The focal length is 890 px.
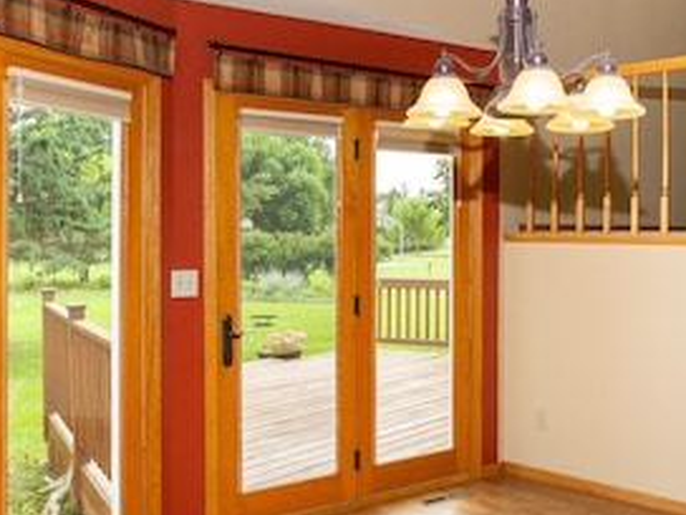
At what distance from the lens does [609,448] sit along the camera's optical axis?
4.69 metres

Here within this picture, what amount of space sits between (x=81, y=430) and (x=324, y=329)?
130 centimetres

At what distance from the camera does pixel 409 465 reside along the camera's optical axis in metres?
4.81

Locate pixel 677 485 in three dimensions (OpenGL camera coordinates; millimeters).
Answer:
(1720, -1174, -4368)

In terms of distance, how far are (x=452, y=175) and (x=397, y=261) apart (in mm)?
627

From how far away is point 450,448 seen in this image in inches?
197

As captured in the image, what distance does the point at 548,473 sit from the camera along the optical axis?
4986mm

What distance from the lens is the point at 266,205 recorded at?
4.32 metres

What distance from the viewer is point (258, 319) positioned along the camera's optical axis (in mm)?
4309

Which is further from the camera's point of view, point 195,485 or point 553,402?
point 553,402

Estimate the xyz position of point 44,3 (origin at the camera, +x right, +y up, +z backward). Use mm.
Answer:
(-1038, 887, -3281)

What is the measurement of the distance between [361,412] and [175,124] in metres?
1.72

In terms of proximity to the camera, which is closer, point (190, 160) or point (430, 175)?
point (190, 160)

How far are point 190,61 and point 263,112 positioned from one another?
0.40m

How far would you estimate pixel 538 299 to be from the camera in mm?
5043

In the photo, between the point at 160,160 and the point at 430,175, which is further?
the point at 430,175

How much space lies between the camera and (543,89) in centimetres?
233

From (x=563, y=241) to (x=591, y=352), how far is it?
643 mm

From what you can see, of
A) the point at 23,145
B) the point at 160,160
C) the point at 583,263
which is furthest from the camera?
the point at 583,263

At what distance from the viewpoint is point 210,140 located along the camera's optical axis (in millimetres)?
4112

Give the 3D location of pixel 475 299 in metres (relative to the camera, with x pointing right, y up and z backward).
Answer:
(0.77, -0.24, -5.06)

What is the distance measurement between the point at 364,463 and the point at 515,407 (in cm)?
109

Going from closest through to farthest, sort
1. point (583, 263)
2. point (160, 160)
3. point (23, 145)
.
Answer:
point (23, 145), point (160, 160), point (583, 263)
